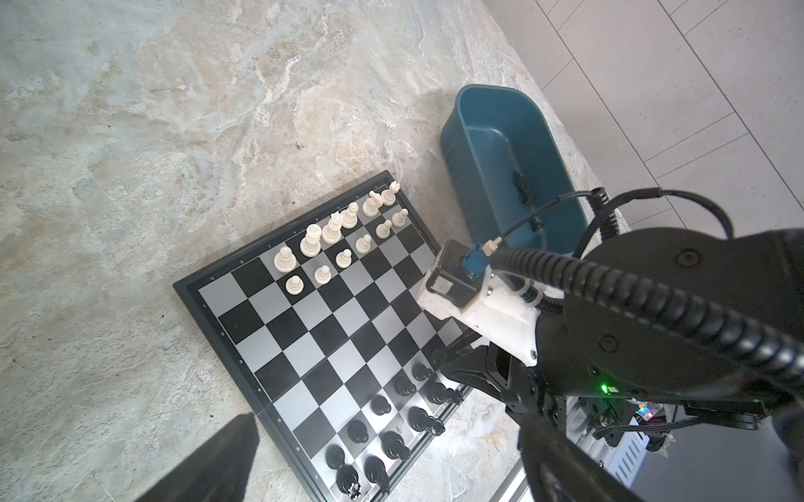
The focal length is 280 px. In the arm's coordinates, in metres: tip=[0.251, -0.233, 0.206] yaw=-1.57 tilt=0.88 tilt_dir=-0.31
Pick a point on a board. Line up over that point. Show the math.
Board: pixel (319, 349)
Where the gripper would land: (313, 398)
Gap right in the image: about 0.001 m
Gap up in the image: about 0.039 m
Image right, in the arm's axes = (cos(yaw), sin(yaw)) = (cos(-1.57), sin(-1.57)) = (0.001, -1.000)
Image up, in the arm's axes = (-sin(yaw), cos(yaw)) = (1.000, 0.001)
Move = gap right * image right + gap up * image up = 0.001 * (0.001, -1.000) + 0.039 * (1.000, 0.001) = (0.039, -0.001) m
Target = tip + move = (0.251, -0.233) + (0.039, -0.001) = (0.290, -0.234) m
Length of the move = sqrt(0.039^2 + (-0.001)^2) = 0.039 m
Lined up before moving (within 0.02 m)? 0.039 >= 0.02, so no
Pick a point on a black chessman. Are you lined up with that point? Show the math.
Black chessman: pixel (422, 422)
Where the gripper would land: (313, 398)
Gap right in the image: about 0.101 m
Gap up in the image: about -0.022 m
Image right, in the arm's axes = (cos(yaw), sin(yaw)) = (cos(-1.57), sin(-1.57)) = (0.001, -1.000)
Image up, in the arm's axes = (-sin(yaw), cos(yaw)) = (1.000, 0.001)
Move = gap right * image right + gap up * image up = 0.101 * (0.001, -1.000) + (-0.022) * (1.000, 0.001) = (-0.022, -0.101) m
Target = tip + move = (0.251, -0.233) + (-0.022, -0.101) = (0.229, -0.334) m
Length of the move = sqrt((-0.022)^2 + (-0.101)^2) = 0.103 m
Lined up (within 0.02 m)? 0.103 >= 0.02, so no
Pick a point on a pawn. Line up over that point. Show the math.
Pawn: pixel (383, 229)
Where the gripper would land: (313, 398)
Gap right in the image: about 0.059 m
Gap up in the image: about 0.160 m
Image right, in the arm's axes = (cos(yaw), sin(yaw)) = (cos(-1.57), sin(-1.57)) = (0.001, -1.000)
Image up, in the arm's axes = (-sin(yaw), cos(yaw)) = (1.000, 0.001)
Move = gap right * image right + gap up * image up = 0.059 * (0.001, -1.000) + 0.160 * (1.000, 0.001) = (0.160, -0.059) m
Target = tip + move = (0.251, -0.233) + (0.160, -0.059) = (0.411, -0.292) m
Length of the move = sqrt(0.160^2 + (-0.059)^2) = 0.171 m
Lined up before moving (within 0.02 m)? 0.171 >= 0.02, so no
